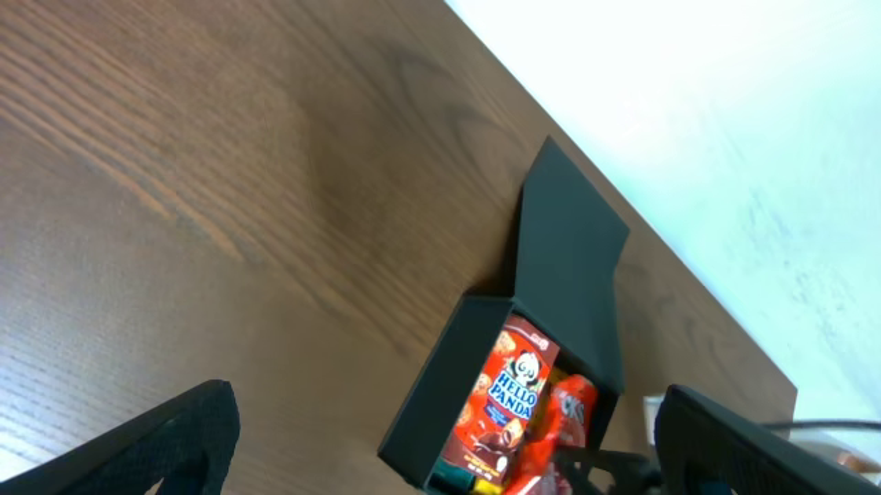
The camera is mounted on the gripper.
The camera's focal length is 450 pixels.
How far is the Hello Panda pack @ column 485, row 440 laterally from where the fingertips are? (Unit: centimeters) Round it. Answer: 4 centimeters to the right.
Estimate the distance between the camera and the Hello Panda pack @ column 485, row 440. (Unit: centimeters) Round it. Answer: Around 39 centimeters.
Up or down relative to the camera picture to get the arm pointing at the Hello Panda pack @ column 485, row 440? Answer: Down.
